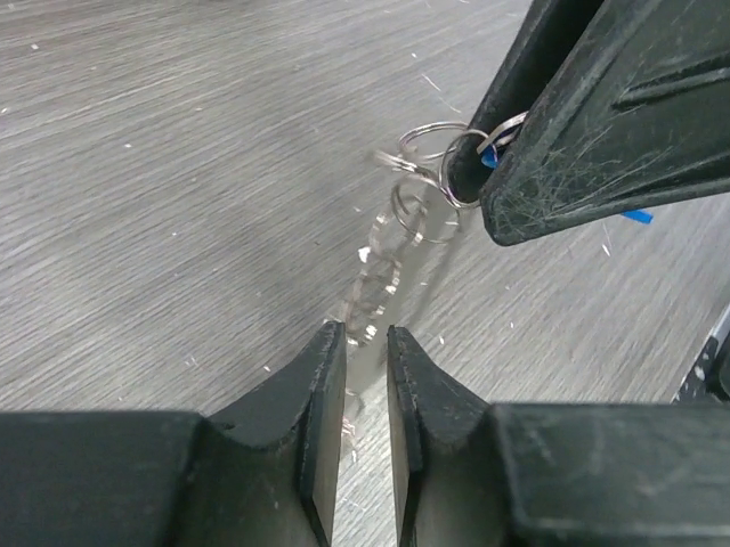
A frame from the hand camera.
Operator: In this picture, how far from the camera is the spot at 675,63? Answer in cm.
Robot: The depth is 9.3 centimeters.
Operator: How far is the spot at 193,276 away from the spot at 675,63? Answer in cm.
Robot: Around 20.1 centimeters.
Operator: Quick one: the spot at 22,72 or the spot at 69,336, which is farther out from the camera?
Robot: The spot at 22,72.
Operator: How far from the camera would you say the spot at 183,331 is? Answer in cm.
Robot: It's about 22.0 centimeters away.
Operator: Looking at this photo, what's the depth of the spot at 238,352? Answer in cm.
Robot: It's roughly 22.5 centimeters from the lens.
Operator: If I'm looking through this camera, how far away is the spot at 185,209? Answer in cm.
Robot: Maybe 24.3 centimeters.
